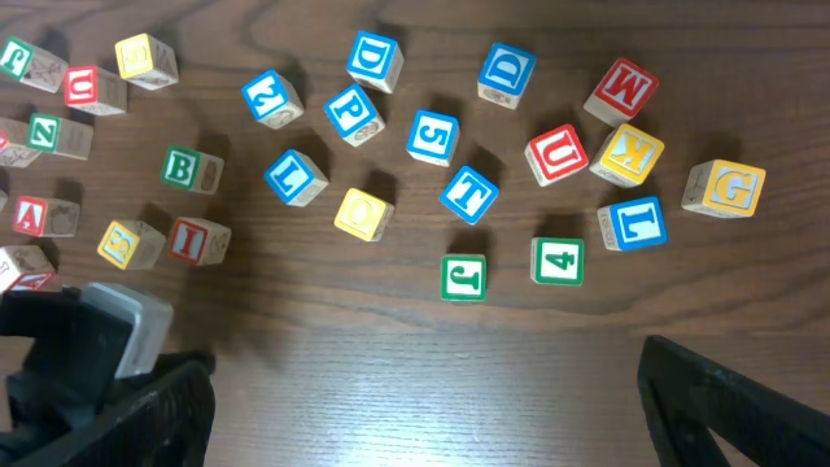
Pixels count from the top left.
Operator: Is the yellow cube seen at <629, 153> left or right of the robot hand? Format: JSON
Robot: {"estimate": "right"}
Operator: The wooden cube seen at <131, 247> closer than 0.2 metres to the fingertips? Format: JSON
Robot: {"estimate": false}
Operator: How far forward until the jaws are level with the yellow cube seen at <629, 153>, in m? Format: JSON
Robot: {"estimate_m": 0.196}
